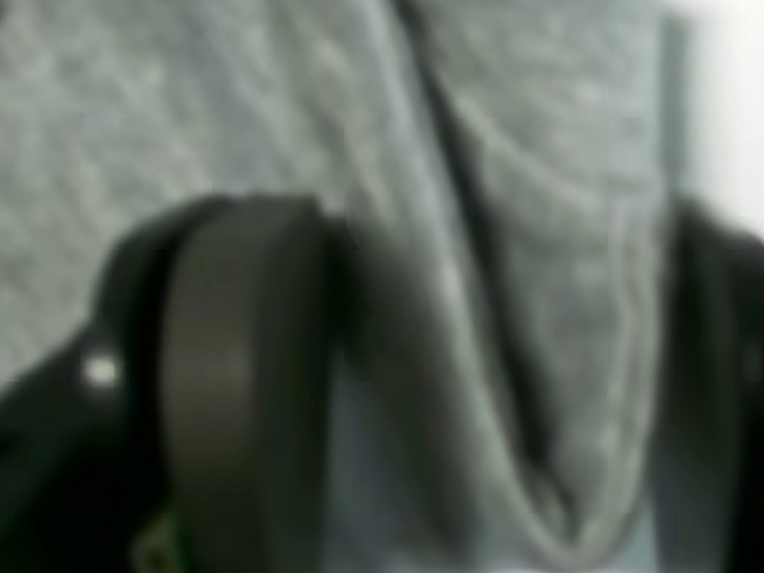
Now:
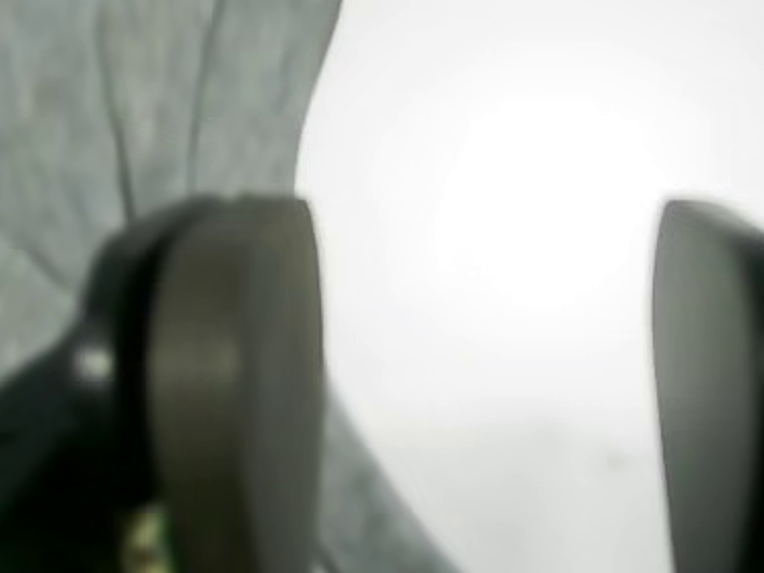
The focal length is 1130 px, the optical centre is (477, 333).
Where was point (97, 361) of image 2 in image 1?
on the gripper
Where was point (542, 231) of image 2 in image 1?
out of view
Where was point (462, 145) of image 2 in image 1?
out of view
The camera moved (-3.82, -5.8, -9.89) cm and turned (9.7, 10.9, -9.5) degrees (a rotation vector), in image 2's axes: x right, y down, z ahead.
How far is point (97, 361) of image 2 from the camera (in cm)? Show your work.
In image 1: it moves with the camera, so can't triangulate
Depth ~ 8.4 cm
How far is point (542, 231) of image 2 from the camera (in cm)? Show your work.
In image 1: out of view, so can't triangulate
Depth ~ 21.5 cm
